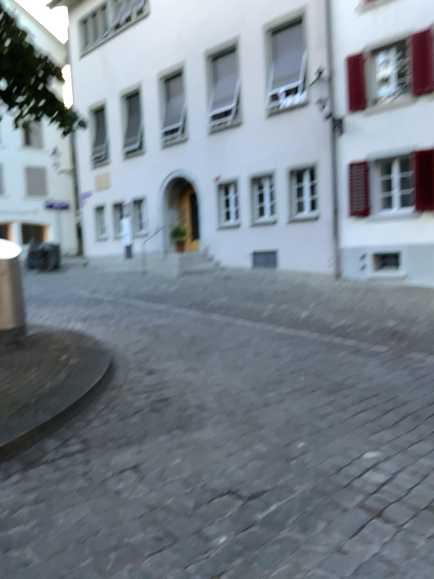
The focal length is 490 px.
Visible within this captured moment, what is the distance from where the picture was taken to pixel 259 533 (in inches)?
82.7

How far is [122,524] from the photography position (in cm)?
213

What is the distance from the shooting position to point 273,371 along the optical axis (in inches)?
178

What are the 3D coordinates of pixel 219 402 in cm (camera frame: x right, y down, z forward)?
(2, 89, 364)

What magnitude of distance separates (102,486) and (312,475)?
3.59 feet

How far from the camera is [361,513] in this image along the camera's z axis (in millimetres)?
2254

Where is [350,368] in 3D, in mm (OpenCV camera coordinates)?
(1300, 827, 4715)

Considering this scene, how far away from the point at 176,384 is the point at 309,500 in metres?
1.86

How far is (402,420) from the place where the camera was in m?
3.43

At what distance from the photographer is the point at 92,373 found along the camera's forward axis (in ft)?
13.2

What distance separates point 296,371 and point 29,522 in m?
2.90

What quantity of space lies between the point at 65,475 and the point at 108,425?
632 millimetres

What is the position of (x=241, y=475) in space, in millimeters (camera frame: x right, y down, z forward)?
(136, 1013, 2576)

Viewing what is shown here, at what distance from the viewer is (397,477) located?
2615 mm

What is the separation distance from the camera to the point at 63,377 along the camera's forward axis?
3846 mm

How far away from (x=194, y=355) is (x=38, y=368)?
1.53 meters

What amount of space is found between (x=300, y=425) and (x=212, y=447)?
70cm

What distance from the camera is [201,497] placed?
7.72 ft
